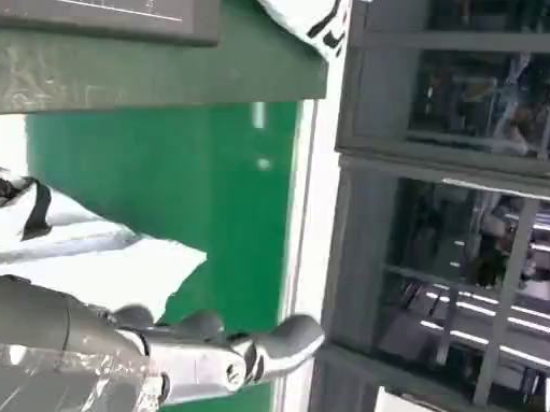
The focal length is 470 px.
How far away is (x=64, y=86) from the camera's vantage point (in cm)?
30.8

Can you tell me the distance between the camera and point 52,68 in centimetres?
29.7

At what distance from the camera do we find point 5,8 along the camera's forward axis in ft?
0.77

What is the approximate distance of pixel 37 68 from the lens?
0.944 feet
